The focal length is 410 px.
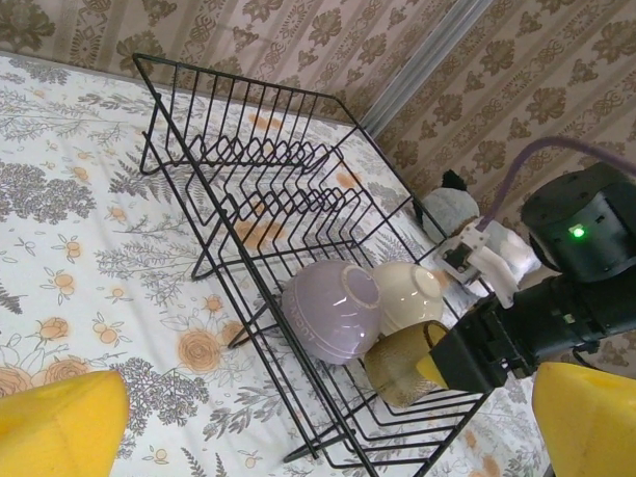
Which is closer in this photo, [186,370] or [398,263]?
[186,370]

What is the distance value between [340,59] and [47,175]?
1.888 ft

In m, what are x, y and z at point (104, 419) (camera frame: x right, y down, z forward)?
(-0.046, 0.039, 0.087)

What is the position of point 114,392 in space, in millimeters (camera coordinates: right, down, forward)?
(-46, 35, 91)

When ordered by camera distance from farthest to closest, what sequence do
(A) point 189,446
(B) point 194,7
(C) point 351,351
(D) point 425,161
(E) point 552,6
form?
(D) point 425,161, (E) point 552,6, (B) point 194,7, (C) point 351,351, (A) point 189,446

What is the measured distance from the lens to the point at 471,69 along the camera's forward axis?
2.735ft

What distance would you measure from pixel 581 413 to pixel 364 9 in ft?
2.534

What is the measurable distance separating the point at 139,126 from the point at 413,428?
1.616ft

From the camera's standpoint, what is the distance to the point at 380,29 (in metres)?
0.772

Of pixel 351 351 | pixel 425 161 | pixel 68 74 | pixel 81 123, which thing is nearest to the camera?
pixel 351 351

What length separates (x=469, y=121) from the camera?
844 mm

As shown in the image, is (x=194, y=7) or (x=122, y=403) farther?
(x=194, y=7)

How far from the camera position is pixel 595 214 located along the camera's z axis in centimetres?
26.1

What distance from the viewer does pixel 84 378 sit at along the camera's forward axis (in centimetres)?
8.6

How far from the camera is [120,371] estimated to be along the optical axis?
1.045ft

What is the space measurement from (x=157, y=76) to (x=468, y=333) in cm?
56.4

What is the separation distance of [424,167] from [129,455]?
805 millimetres

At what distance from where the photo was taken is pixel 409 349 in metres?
0.415

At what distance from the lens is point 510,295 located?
33.8 centimetres

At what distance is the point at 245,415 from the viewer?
0.355 m

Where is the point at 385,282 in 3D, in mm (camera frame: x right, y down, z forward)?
(81, 53, 491)

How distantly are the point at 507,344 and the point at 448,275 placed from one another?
42.9cm

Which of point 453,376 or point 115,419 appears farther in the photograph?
point 453,376
